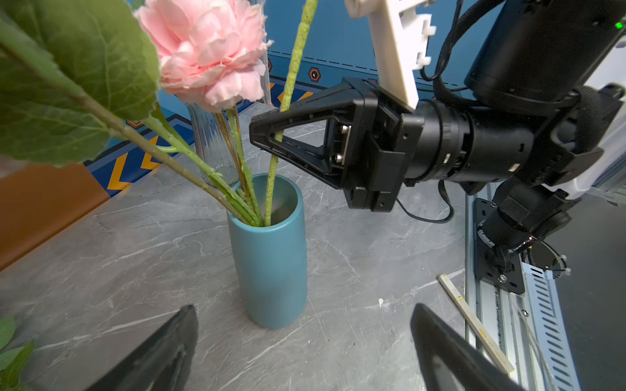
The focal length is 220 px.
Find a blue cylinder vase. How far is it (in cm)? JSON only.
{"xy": [268, 249], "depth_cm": 19.5}
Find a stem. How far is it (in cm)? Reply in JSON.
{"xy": [294, 67], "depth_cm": 14.7}
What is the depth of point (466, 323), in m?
0.34
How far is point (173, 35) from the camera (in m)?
0.11
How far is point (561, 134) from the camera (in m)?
0.16
